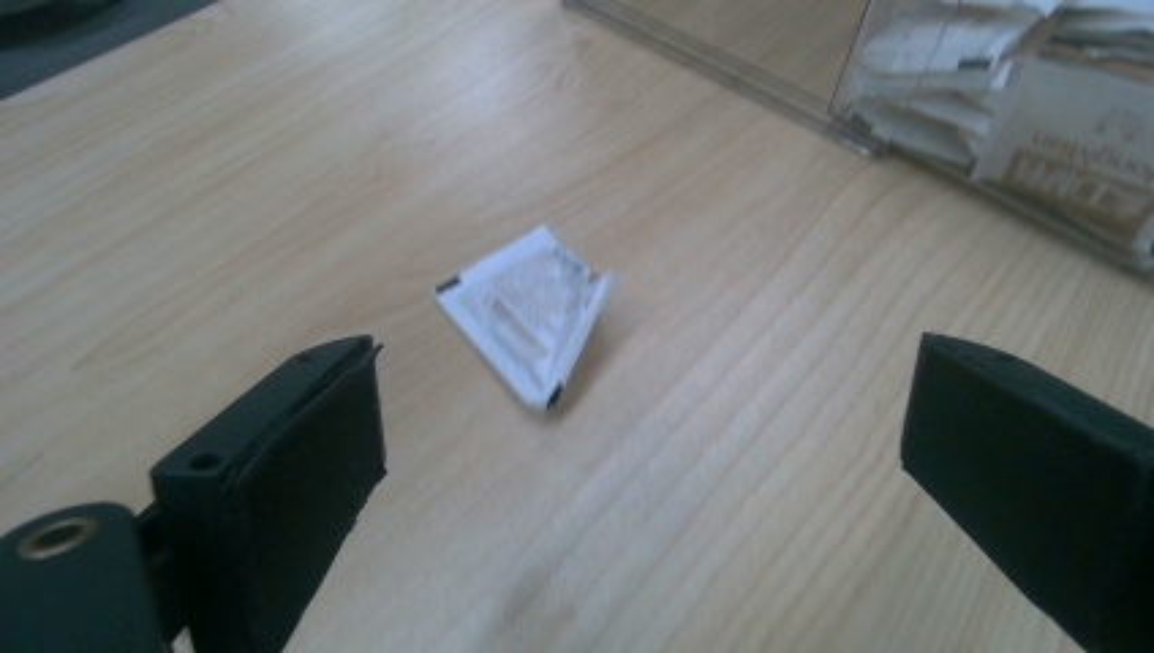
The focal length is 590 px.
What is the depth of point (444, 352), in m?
0.203
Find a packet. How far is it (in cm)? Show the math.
Position in the image: (526, 311)
Edge pixels: (482, 357), (588, 267)
Span in pixels = √((588 − 482)² + (357 − 267)²) = 139 px
True span ≈ 5.1 cm
Depth = focal length × true span / span in pixels = 590 × 5.1 / 139 = 21.6 cm
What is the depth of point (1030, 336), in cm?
19.6
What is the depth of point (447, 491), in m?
0.177
